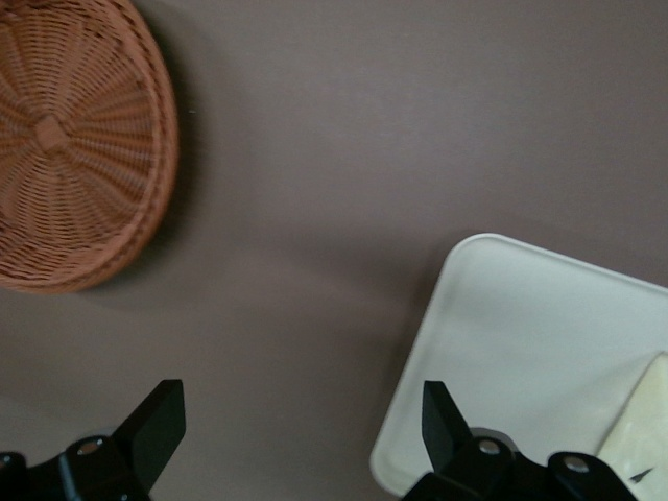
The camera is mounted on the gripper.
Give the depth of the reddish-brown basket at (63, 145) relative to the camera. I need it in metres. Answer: 0.385
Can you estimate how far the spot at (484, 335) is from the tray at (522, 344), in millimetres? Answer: 33
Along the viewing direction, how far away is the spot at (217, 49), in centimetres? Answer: 35.3
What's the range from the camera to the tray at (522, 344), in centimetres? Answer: 35.3
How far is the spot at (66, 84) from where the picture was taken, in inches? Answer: 14.8
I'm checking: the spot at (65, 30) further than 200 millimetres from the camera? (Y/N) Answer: Y
